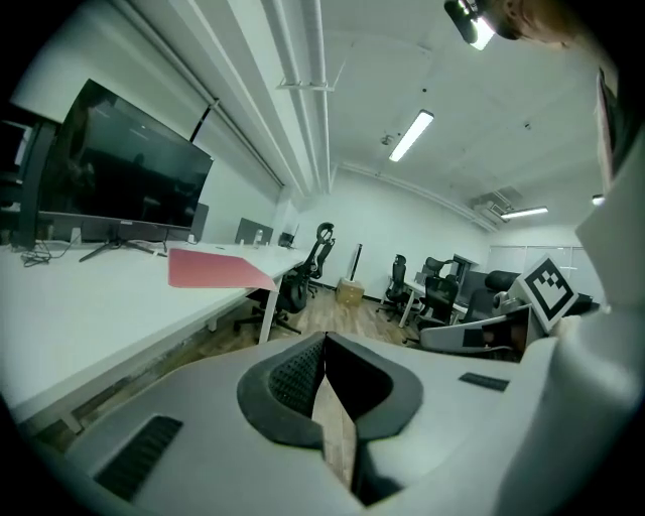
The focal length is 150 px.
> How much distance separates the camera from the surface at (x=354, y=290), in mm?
Approximately 2803 mm.
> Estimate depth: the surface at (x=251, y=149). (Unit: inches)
Around 52.1 in.
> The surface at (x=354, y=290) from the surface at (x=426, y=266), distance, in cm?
Close to 147.8 cm.
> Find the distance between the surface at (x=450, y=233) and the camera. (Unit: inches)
128.0 in.
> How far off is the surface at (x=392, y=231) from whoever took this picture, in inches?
Looks like 128.9 in.
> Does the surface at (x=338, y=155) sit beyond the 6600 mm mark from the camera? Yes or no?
no
